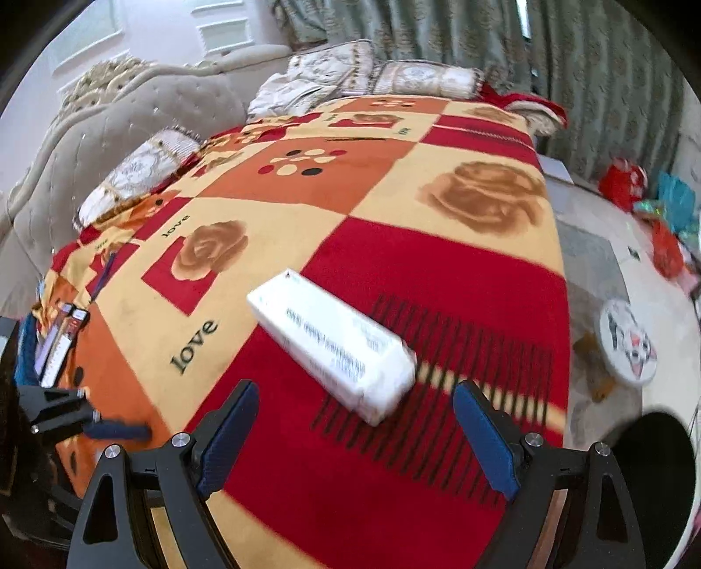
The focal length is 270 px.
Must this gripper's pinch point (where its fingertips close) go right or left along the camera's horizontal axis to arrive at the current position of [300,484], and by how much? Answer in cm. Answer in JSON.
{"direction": "left", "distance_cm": 3.2}

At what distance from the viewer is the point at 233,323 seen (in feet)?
0.69

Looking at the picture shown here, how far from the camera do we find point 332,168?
0.36 meters

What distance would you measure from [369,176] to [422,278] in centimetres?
19.8

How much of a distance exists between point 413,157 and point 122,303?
1.541 feet

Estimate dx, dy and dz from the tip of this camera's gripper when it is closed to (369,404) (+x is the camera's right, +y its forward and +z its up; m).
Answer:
(0.008, 0.013, -0.014)

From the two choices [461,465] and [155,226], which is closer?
[461,465]

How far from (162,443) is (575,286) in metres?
1.14

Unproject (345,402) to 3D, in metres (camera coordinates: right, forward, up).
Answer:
(-0.005, 0.156, -0.054)

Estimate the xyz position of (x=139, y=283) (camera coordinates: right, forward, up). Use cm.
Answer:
(-28.9, 28.1, 3.7)

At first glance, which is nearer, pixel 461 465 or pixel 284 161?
pixel 461 465

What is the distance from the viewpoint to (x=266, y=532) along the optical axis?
114 millimetres

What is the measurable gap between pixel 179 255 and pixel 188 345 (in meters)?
0.16

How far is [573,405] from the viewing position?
0.52m

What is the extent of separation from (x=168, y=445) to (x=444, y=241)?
24.8 cm

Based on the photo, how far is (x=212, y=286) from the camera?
244 mm

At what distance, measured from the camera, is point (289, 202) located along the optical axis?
12.41 inches

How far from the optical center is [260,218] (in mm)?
303

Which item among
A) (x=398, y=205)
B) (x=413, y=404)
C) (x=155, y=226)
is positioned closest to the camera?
(x=413, y=404)

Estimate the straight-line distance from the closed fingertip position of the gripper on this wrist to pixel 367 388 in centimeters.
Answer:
1.8

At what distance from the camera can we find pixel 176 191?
28.11 inches

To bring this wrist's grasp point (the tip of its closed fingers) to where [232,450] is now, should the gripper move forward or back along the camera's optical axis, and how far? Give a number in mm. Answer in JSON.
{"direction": "back", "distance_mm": 48}

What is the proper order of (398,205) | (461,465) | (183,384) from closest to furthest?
(461,465) → (183,384) → (398,205)

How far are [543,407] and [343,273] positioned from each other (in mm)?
185

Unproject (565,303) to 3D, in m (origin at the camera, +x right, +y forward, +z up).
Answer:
(0.181, 0.178, 0.007)

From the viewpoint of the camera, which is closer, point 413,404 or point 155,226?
point 413,404

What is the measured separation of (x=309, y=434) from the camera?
151 millimetres
